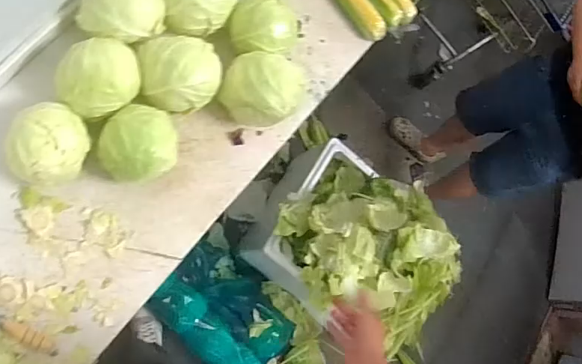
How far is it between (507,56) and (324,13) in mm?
993

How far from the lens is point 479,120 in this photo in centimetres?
180.2

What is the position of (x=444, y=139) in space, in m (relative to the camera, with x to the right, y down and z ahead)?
(0.692, -0.209, 1.988)

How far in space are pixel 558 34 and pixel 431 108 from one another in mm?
720

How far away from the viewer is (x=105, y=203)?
2.279ft

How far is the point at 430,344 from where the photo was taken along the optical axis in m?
2.34

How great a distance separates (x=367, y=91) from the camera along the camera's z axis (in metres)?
2.01

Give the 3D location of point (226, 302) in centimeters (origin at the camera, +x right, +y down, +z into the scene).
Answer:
(-20.2, 38.4, 142.3)

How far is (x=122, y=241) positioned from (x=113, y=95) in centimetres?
23.4

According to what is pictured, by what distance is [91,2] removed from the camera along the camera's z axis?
647 millimetres

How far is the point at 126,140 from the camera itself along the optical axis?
2.058 ft

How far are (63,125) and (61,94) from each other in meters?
0.06

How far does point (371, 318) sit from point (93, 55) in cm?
56.9

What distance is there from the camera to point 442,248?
129.3cm

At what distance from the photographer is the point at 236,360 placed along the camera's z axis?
4.428 ft

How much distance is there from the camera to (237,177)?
0.80m

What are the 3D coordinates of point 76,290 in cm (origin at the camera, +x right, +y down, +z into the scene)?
(-33.1, 16.4, 64.4)
